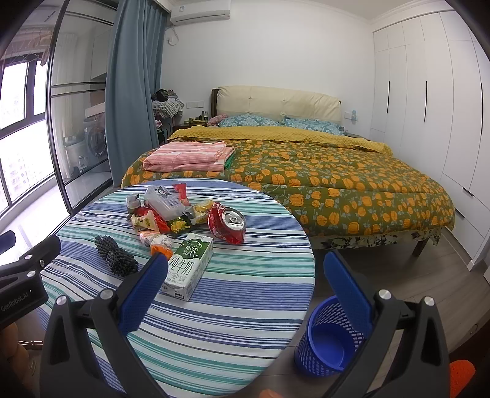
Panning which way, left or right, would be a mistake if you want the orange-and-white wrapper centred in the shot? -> Right
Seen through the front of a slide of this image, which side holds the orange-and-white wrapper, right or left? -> Left
